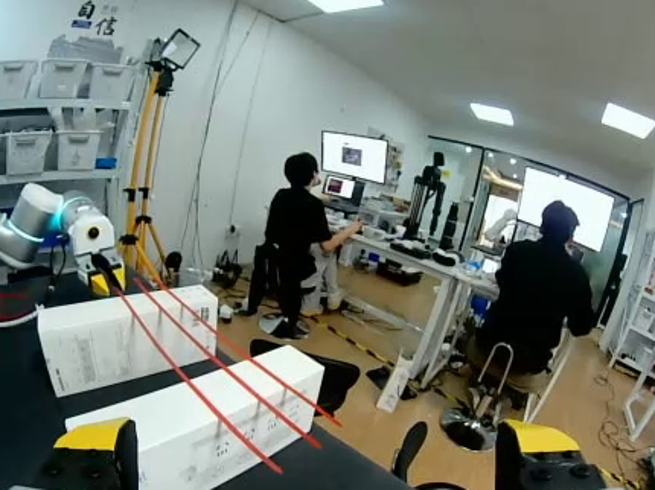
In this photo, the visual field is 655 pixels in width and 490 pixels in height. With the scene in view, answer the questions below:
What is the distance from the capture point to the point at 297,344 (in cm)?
202.2

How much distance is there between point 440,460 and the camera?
1.210 meters

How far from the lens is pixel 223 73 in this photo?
246.4 cm

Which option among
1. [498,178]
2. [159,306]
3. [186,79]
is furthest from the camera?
[498,178]

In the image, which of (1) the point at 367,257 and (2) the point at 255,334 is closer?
(2) the point at 255,334

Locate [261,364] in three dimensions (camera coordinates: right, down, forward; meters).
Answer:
(-0.073, 0.130, 0.329)

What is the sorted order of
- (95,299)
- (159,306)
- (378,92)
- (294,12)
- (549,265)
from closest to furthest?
1. (159,306)
2. (95,299)
3. (549,265)
4. (294,12)
5. (378,92)

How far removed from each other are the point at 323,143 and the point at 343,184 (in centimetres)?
39.4

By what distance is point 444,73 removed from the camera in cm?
325.2

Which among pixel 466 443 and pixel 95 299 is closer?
pixel 95 299

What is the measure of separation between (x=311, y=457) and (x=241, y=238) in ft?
9.851

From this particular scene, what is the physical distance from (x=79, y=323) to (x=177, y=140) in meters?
2.438

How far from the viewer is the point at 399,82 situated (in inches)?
158.55

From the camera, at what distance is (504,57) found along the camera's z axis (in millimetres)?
2289

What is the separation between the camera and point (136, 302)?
39.6 centimetres

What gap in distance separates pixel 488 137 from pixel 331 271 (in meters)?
4.629

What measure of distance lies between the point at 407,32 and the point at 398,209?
2909 millimetres

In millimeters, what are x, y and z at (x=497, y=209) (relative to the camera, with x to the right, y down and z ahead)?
(3074, -730, 5252)

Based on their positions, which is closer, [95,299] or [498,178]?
[95,299]

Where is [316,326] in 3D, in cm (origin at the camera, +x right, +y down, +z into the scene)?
(-8.4, 60.3, 233.0)

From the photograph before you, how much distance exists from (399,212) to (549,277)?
3915 millimetres

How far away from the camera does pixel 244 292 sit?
8.549 ft

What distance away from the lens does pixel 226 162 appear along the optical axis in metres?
2.800
